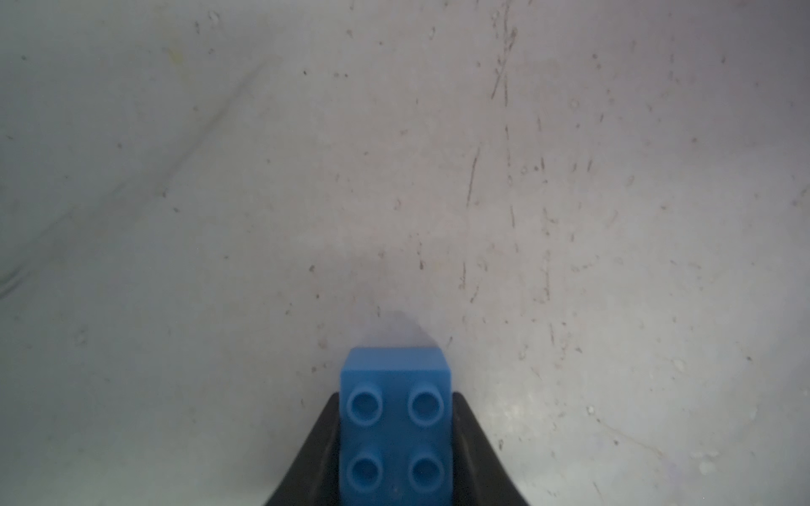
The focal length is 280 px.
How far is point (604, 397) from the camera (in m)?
0.100
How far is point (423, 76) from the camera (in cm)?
10.0
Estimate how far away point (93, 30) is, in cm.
9.6
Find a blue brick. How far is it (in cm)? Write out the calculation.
Position in the image: (395, 382)
Opposite edges: (340, 426), (451, 426)
Size in pixels = 451 - 340 = 111 px
Real size ≈ 3.1 cm
Depth = focal length · real size / size in pixels = 280 · 3.1 / 111 = 7.8 cm
